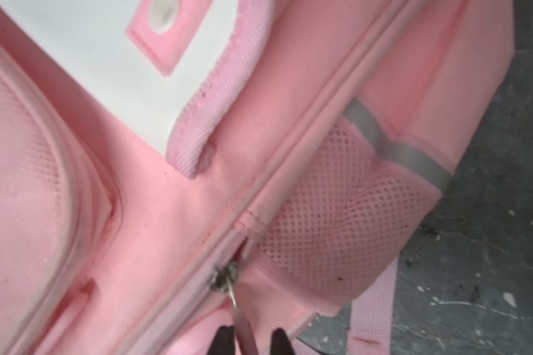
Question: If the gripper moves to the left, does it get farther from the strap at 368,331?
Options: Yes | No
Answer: Yes

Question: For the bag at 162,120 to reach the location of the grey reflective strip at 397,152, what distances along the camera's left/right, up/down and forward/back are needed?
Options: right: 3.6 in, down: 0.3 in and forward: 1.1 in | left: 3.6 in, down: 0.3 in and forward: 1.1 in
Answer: right: 3.6 in, down: 0.3 in and forward: 1.1 in

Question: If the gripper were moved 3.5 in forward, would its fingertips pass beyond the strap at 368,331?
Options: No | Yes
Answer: Yes

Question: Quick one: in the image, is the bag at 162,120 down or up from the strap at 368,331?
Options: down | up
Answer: up

